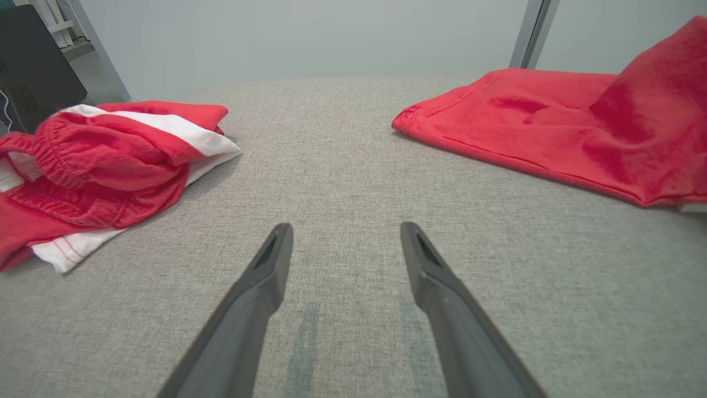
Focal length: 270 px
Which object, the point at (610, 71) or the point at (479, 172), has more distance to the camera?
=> The point at (610, 71) is further away.
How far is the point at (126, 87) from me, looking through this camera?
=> Approximately 0.697 m.
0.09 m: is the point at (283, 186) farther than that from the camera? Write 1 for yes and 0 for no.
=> 1
